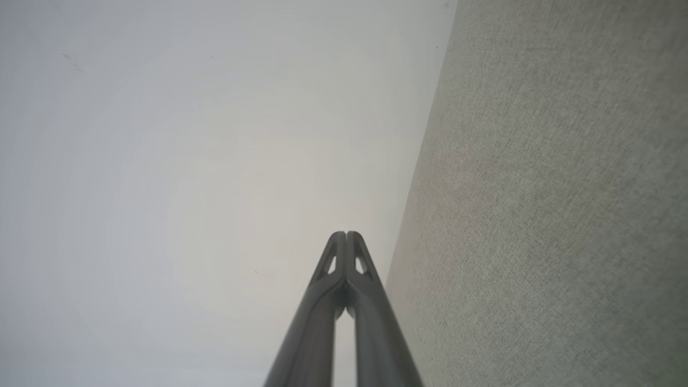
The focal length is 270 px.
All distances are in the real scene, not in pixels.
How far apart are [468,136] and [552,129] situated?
0.298 feet

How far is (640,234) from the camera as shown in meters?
0.106

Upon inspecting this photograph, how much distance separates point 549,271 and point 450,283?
0.375 ft

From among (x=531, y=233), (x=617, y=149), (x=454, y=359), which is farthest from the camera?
(x=454, y=359)

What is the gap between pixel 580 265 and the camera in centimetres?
13.1

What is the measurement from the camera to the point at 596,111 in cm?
12.7

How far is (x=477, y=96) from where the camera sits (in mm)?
233

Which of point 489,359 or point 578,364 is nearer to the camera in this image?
point 578,364

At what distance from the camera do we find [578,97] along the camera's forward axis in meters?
0.137

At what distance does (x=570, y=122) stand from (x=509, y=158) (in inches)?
1.86

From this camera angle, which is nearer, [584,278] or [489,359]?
[584,278]

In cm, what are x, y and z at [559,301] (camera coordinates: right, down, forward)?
(11.9, 5.8, 14.2)

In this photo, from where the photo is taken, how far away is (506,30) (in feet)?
0.652

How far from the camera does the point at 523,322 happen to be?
16.5cm

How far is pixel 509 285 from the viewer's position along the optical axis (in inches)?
6.98

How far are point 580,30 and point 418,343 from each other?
0.328m

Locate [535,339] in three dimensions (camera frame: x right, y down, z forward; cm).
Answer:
(11.6, 8.7, 15.6)

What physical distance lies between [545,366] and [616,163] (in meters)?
0.118

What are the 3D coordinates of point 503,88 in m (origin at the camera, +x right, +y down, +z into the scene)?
(0.122, -0.080, 0.198)

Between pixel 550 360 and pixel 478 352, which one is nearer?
pixel 550 360

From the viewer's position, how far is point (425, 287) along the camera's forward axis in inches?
12.06

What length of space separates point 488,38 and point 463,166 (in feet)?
0.363

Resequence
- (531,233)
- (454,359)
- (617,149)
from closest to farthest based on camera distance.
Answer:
1. (617,149)
2. (531,233)
3. (454,359)
